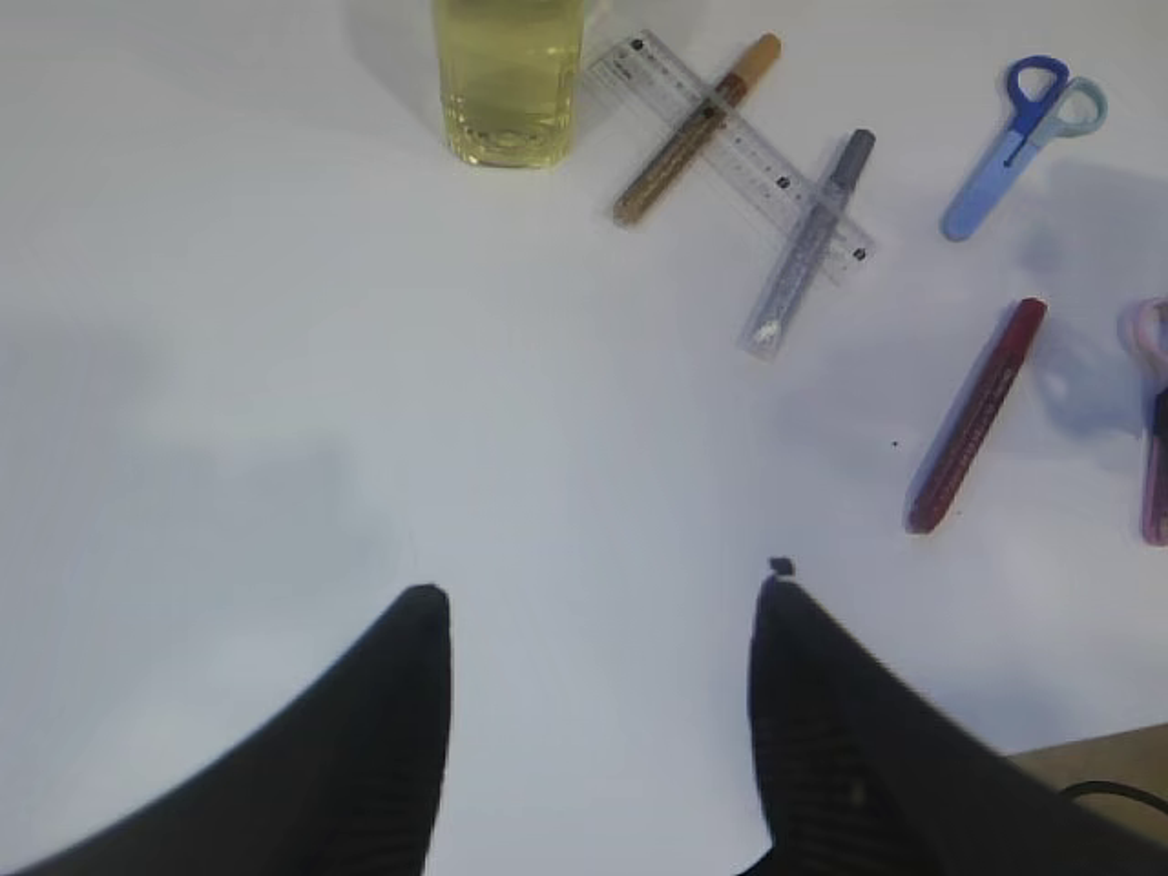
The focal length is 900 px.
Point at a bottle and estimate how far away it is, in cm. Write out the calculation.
Location: (508, 53)
Edge pixels: (442, 83), (573, 83)
Apparent size = 573 - 442 = 131 px
True size ≈ 5.6 cm
Depth = focal length · true size / apparent size = 900 · 5.6 / 131 = 38.5 cm
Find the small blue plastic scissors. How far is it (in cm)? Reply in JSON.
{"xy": [1041, 123], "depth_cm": 46.3}
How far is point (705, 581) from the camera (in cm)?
38.8
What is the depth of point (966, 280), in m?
0.440
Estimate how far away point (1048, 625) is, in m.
0.398
